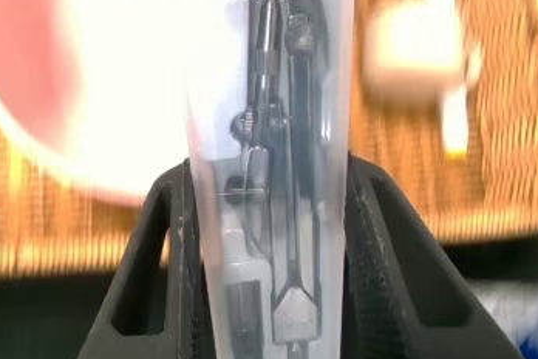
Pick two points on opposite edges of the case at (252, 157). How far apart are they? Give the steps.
Physical size ≈ 3.5 cm
Opposite edges: (188, 155), (346, 162)
Size in pixels = sqrt((346 - 188)^2 + (162 - 155)^2) = 158 px
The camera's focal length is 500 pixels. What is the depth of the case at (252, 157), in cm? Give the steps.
Distance = focal length * physical size / size in pixels = 500 * 3.5 / 158 = 11.1 cm
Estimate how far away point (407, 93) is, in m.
0.280
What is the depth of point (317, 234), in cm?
12.0
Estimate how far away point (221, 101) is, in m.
0.104
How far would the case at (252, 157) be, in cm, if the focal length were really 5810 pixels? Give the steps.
Distance = focal length * physical size / size in pixels = 5810 * 3.5 / 158 = 128.7 cm
